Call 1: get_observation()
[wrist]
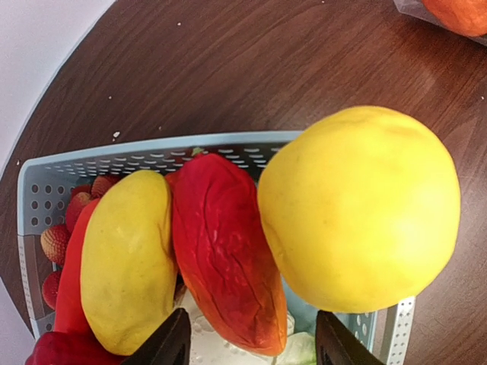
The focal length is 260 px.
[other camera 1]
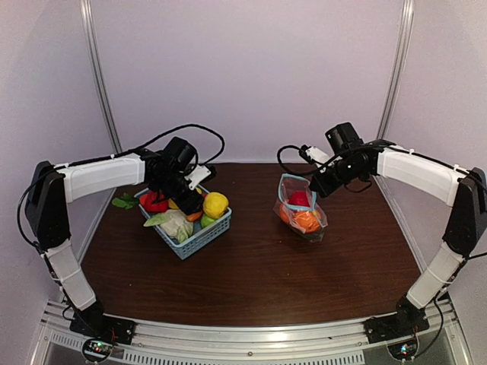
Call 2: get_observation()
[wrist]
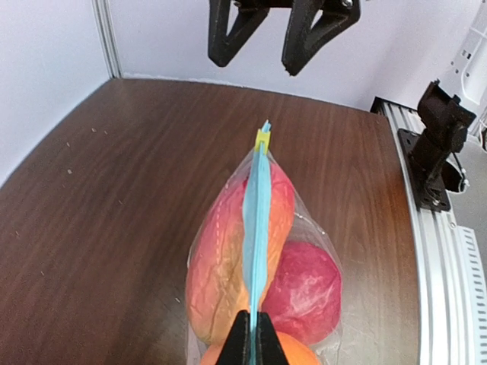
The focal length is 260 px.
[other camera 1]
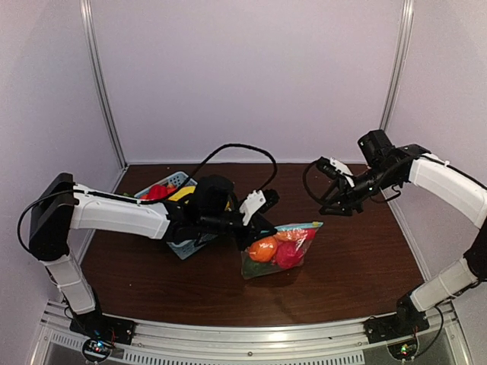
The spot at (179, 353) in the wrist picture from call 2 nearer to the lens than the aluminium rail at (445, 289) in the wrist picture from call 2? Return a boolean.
true
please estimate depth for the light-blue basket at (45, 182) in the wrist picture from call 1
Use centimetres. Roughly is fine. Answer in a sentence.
From the lens, the light-blue basket at (45, 182) in the wrist picture from call 1 is about 18 centimeters away.
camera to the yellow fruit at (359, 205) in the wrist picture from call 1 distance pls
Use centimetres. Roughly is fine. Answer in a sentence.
The distance between the lens and the yellow fruit at (359, 205) in the wrist picture from call 1 is 6 centimeters.
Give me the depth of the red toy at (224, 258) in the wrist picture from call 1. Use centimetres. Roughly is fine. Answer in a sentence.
In camera coordinates, the red toy at (224, 258) in the wrist picture from call 1 has a depth of 10 centimeters.
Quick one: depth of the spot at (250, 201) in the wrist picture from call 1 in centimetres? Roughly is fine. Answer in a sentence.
From the lens, the spot at (250, 201) in the wrist picture from call 1 is about 11 centimeters away.
